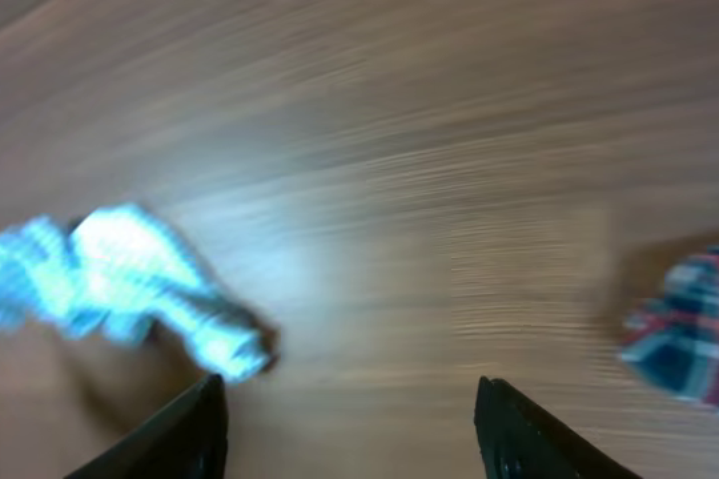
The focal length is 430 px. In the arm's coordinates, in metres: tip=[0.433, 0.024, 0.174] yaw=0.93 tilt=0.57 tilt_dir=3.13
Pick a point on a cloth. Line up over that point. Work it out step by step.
Cloth: at (109, 274)
Spot straight below the gripper: (468, 302)
Offset right in the image: about -0.294 m
Offset up in the image: about 0.011 m
Image right, in the arm's axes = (cos(yaw), sin(yaw)) = (cos(0.93), sin(0.93)) = (0.598, 0.802)
Image up, in the arm's axes = (-sin(yaw), cos(yaw)) = (-0.802, 0.598)
Move = offset right * image right + offset up * image up = -0.294 * (0.598, 0.802) + 0.011 * (-0.802, 0.598) = (-0.185, -0.229) m
Goal = tip + move = (0.433, 0.024) + (-0.185, -0.229) = (0.248, -0.205) m
Distance to move = sqrt((-0.185)^2 + (-0.229)^2) = 0.294 m
Lined up before moving (within 0.02 m)? 0.294 >= 0.02, so no
